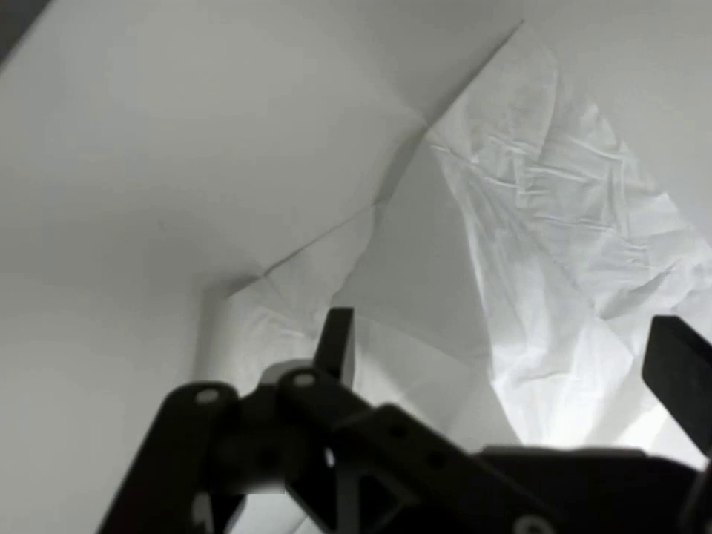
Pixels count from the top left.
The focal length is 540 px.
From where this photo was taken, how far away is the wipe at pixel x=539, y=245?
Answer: approximately 29.4 centimeters
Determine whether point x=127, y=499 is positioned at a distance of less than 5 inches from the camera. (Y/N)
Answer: Y
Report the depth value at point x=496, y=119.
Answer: approximately 29.6 centimeters
